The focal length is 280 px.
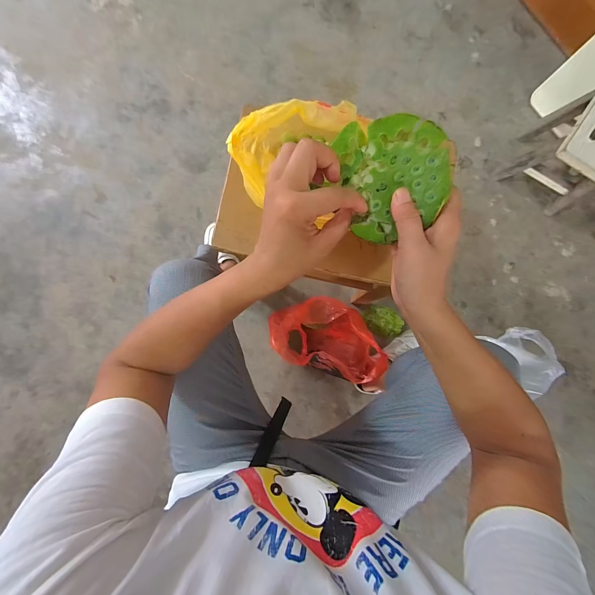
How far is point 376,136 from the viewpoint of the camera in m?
0.237

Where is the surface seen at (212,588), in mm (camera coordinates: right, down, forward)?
(-53, 184, 178)

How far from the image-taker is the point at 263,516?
0.232 m

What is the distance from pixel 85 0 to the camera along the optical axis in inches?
36.39

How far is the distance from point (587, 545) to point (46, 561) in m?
1.156

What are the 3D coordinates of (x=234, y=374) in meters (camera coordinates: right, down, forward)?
(-0.096, 0.118, 0.434)

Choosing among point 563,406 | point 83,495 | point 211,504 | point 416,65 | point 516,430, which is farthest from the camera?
point 416,65

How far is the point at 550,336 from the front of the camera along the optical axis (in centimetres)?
77.6

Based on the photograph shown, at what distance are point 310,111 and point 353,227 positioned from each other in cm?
16.2

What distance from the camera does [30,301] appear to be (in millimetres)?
845

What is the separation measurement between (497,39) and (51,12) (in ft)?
4.645

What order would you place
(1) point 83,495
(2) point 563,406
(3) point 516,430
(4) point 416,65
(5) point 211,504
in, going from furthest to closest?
(4) point 416,65
(2) point 563,406
(3) point 516,430
(5) point 211,504
(1) point 83,495

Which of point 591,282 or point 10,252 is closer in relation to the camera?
point 591,282

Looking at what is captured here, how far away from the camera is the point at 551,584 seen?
19.5 centimetres

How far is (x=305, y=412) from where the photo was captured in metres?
0.772

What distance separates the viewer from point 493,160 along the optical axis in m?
0.795

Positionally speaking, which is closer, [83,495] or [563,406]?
[83,495]

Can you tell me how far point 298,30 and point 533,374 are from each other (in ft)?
3.794

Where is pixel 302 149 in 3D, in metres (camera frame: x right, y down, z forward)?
(0.004, -0.117, 0.223)

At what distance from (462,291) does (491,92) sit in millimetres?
598

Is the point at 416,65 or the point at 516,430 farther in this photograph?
the point at 416,65

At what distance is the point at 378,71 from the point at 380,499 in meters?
1.070

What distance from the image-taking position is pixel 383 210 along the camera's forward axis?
0.264m
